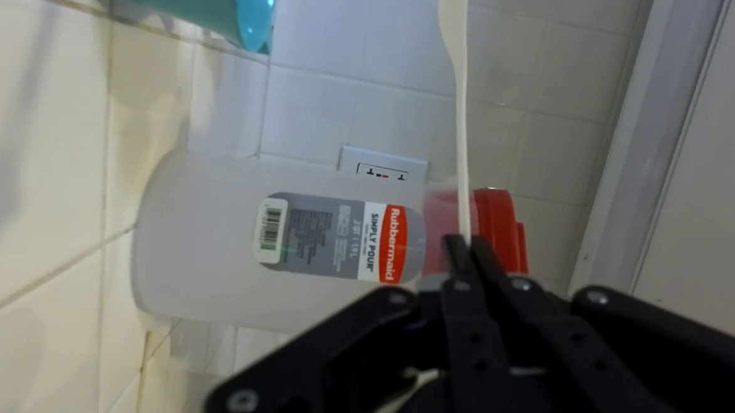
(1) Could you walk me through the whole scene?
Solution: A translucent Rubbermaid pitcher with a red lid appears sideways in the view, standing on a pale tiled surface in front of a white tiled wall with an electrical outlet. A teal cup is partly visible near the top edge. In the foreground, a black gripper is out of focus, with a long white utensil extending up from it.
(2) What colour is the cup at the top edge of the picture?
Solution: It's teal.
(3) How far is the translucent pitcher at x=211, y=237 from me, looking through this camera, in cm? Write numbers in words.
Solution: twenty-nine centimetres
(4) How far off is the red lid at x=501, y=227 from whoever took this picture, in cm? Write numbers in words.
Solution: twenty-nine centimetres
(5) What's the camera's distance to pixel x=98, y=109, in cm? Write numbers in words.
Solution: twenty-two centimetres
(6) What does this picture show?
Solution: It shows a black gripper with a white utensil in front of a labelled translucent pitcher on a tiled counter, seen sideways.
